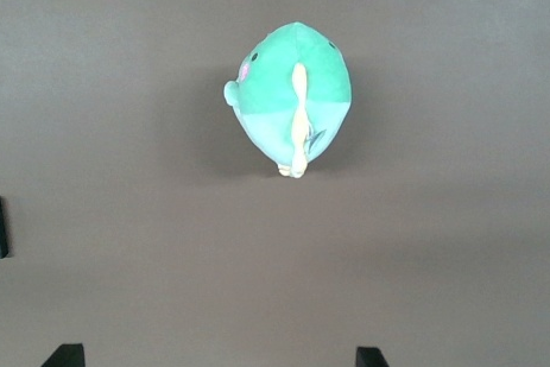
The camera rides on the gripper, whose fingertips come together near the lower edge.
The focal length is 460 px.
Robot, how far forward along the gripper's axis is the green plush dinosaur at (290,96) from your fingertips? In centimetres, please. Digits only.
23.7

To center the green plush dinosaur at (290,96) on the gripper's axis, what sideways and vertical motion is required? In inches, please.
right by 1.7, then up by 4.4

